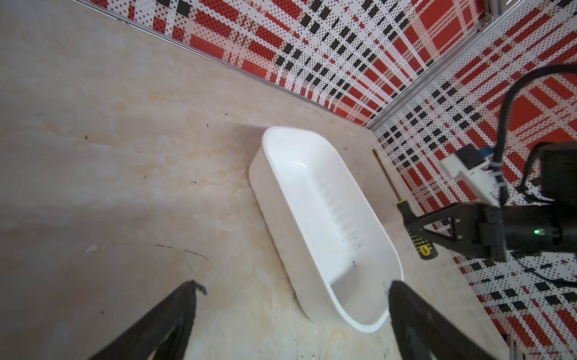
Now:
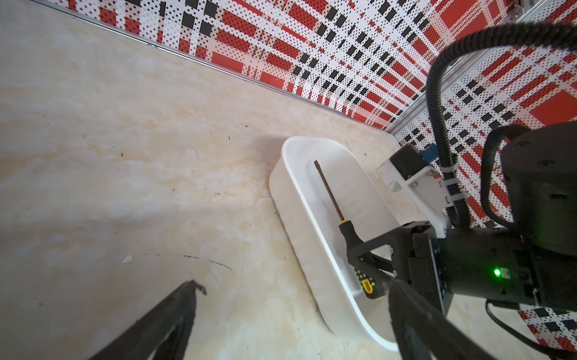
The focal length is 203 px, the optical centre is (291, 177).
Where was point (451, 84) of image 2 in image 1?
[427, 85]
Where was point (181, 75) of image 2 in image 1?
[155, 56]
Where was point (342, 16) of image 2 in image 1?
[326, 8]
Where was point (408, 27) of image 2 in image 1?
[390, 25]
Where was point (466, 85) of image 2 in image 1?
[441, 86]
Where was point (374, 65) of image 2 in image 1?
[357, 61]
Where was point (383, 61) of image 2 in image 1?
[365, 58]
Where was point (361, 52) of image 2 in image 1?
[344, 47]
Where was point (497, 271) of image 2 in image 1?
moved
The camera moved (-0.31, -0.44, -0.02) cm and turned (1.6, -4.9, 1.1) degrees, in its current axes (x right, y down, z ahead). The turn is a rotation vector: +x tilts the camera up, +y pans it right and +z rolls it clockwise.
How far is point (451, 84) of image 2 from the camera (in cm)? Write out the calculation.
In image 1: (427, 85)
Lens distortion: small
Corrected for the turn = (427, 85) rotated by (-1.6, 4.9, -1.1) degrees = (450, 83)
Disparity in x = 450 − 451 = -1 px, too small to triangulate
Depth ≈ 67.8 cm
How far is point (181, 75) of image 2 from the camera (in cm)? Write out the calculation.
In image 1: (155, 56)
Lens distortion: small, but non-square pixels can throw off triangulation
Depth ≈ 31.5 cm
